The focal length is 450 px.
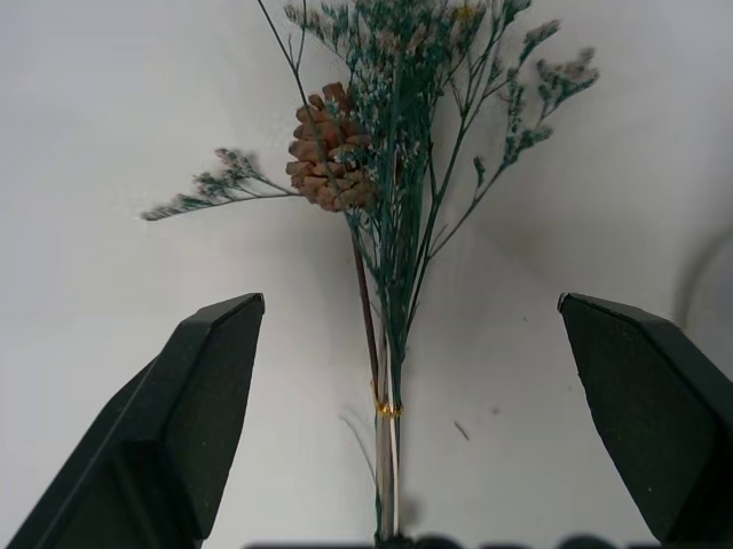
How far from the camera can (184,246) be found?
0.576 ft

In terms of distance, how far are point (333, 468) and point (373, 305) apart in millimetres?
63

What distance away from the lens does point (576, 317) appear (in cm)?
9.7

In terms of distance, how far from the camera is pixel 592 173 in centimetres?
17.2

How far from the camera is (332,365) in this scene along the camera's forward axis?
6.75 inches

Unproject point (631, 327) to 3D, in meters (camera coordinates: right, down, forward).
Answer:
(0.046, 0.009, 0.078)

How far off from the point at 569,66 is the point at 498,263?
3.16 inches

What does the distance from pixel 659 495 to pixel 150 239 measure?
17.6 centimetres

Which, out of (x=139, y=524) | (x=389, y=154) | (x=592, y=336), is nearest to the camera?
(x=139, y=524)

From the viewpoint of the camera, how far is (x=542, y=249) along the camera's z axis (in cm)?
17.2

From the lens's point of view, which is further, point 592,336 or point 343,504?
point 343,504

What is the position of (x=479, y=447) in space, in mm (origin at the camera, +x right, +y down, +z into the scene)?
(41, 64, 167)

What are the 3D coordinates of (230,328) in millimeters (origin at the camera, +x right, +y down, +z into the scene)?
(-25, 10, 83)

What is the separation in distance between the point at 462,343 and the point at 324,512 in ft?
0.267

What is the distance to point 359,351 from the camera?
0.172 meters

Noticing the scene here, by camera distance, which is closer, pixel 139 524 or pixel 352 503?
pixel 139 524

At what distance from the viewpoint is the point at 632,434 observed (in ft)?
0.257

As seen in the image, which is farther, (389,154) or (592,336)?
(389,154)

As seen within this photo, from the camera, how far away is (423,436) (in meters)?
0.169

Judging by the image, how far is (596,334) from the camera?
0.296 feet

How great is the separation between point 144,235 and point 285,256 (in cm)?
5.7

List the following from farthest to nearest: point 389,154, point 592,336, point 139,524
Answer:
point 389,154 → point 592,336 → point 139,524
